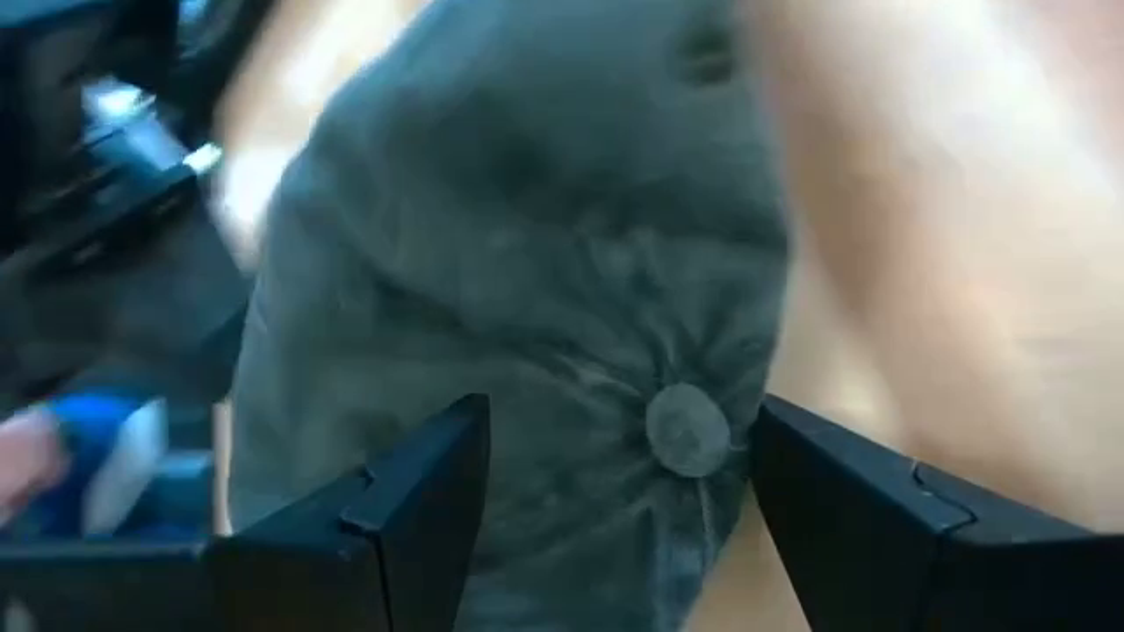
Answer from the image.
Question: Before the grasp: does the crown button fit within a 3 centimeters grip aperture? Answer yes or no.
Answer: Yes

